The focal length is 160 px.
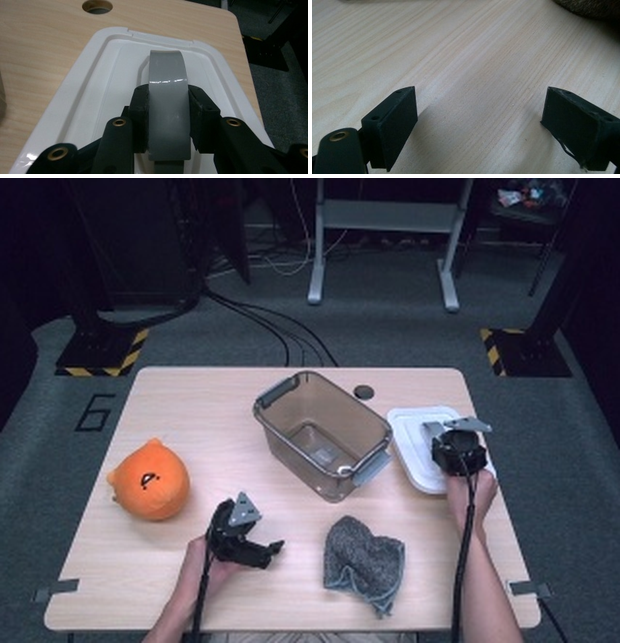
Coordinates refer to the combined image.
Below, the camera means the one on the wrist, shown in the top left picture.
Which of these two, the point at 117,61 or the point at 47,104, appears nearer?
the point at 47,104

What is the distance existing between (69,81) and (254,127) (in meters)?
0.20

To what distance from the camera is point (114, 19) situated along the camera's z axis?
25.1 cm

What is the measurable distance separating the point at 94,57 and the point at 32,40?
0.290 feet

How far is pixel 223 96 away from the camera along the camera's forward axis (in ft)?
0.63

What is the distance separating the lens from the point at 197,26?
0.881 ft

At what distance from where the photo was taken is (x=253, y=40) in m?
1.35

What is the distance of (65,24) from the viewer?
0.752ft

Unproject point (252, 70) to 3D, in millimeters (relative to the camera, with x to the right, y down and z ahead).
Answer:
(730, -120, 1160)

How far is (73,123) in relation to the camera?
15.1 cm

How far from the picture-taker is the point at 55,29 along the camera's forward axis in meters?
0.22

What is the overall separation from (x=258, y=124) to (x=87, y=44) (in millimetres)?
224

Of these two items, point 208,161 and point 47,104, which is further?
point 47,104

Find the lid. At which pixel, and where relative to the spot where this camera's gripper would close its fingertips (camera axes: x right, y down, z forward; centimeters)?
(108, 83), offset (-6.0, -1.0, 6.9)

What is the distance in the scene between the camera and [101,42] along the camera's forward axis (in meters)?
0.21

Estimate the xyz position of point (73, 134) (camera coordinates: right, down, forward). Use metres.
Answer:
(-0.075, 0.044, 0.145)

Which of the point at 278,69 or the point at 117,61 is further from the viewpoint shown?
the point at 278,69

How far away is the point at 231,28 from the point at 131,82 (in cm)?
21.6
